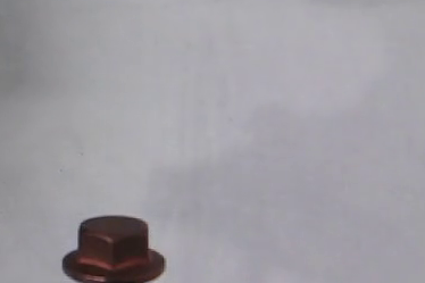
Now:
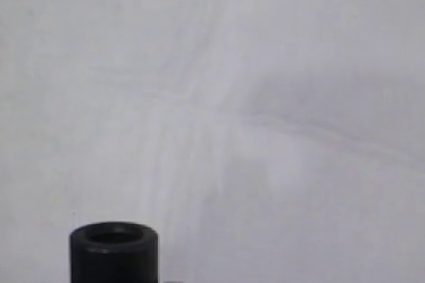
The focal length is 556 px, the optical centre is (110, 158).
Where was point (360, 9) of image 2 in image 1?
out of view
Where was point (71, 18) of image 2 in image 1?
out of view
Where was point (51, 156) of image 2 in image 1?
[37, 100]
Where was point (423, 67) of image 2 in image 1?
out of view
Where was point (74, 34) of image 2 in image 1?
out of view
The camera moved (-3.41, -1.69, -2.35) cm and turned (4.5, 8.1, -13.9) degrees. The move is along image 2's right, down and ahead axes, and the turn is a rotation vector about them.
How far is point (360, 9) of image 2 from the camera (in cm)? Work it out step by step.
Same point in image 1: out of view, so can't triangulate
Depth ≈ 27.4 cm
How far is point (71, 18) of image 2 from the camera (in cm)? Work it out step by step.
Same point in image 1: out of view, so can't triangulate
Depth ≈ 27.7 cm
